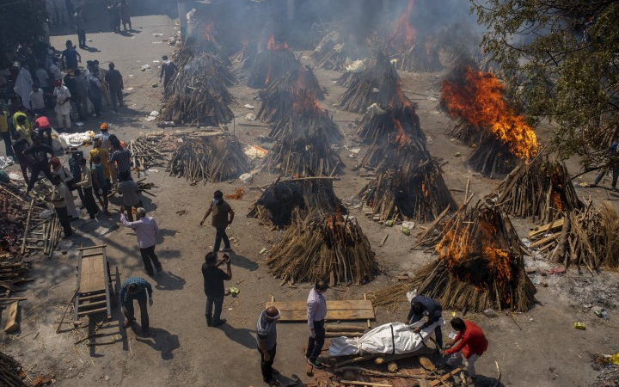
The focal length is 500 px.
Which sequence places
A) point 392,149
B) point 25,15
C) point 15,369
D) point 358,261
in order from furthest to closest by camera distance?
point 25,15
point 392,149
point 358,261
point 15,369

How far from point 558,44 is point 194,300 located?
8904mm

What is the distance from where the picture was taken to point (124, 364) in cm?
845

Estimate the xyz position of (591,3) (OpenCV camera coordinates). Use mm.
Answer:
(5052, -3401, 9008)

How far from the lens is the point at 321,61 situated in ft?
85.1

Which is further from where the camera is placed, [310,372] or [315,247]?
[315,247]

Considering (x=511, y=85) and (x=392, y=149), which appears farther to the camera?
(x=392, y=149)

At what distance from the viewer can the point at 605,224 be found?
11.0m

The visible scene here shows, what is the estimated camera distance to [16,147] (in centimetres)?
1365

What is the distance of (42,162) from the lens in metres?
12.8

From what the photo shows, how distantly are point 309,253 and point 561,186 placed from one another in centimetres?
683

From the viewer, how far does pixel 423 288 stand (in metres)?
9.86

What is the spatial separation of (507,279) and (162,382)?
6559 mm

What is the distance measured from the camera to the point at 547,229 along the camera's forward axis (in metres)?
11.8

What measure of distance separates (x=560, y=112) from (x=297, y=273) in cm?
591

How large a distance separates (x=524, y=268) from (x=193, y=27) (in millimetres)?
22208

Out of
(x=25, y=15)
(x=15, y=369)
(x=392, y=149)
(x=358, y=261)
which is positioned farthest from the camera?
(x=25, y=15)

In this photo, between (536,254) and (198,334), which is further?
(536,254)

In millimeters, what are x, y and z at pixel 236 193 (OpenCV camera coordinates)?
(-2026, -12, 14000)

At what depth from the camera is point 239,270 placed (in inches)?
432

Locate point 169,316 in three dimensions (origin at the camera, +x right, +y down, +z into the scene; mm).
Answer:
(-2663, 2335, 9570)

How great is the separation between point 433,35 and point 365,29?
13.6 feet

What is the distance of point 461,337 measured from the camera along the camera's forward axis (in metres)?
8.08
